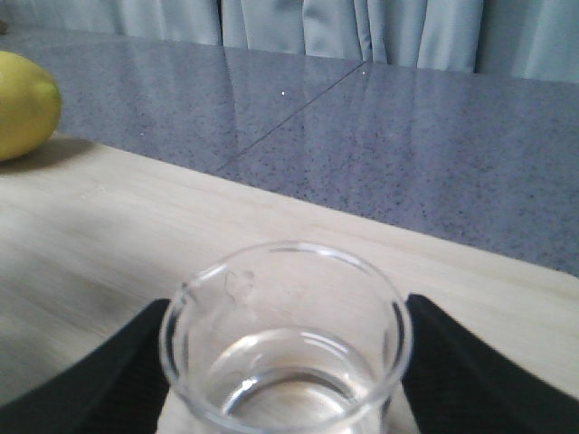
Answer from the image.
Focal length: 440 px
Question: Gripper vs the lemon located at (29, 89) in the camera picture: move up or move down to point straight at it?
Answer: Up

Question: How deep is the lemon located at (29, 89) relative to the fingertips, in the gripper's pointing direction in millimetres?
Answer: Approx. 168 millimeters

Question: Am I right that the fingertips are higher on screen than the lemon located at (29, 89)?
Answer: No

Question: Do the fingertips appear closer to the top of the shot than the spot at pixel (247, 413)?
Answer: Yes

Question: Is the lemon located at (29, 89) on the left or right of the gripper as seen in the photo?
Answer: Left

